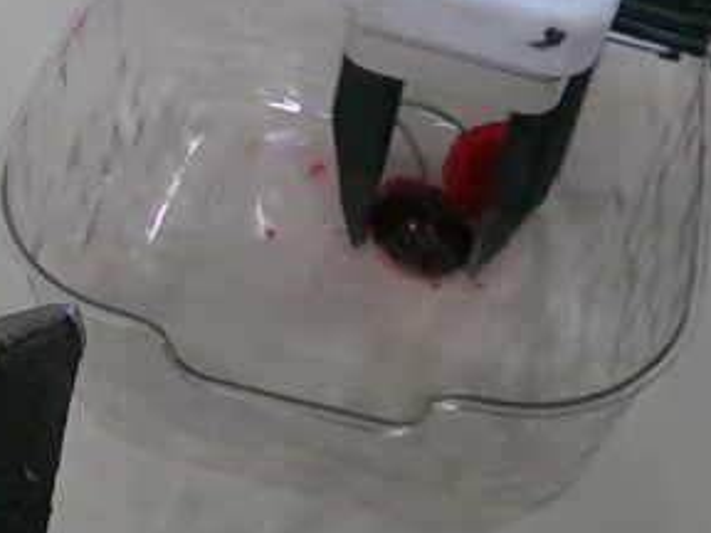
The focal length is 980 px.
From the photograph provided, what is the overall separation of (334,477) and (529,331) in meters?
0.07

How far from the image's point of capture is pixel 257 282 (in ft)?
0.91

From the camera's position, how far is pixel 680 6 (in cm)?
16.6

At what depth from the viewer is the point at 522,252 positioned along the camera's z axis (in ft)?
0.96

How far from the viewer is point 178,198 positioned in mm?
291

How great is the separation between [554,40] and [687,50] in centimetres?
3.2

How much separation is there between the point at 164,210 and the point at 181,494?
0.09 m

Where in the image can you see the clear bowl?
(102, 117)

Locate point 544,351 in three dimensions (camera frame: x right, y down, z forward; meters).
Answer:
(0.052, 0.024, 0.272)

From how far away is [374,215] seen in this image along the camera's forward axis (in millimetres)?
272

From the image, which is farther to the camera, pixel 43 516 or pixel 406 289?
pixel 406 289

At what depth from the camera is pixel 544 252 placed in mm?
293

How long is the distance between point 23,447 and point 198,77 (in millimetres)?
246

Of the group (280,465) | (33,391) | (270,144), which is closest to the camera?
(33,391)

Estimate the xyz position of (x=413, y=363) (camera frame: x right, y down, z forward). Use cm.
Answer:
(1.6, 2.6, 26.6)

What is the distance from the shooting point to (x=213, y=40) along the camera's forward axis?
0.32 meters

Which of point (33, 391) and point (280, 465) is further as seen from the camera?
point (280, 465)

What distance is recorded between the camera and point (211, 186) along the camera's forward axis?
0.30m
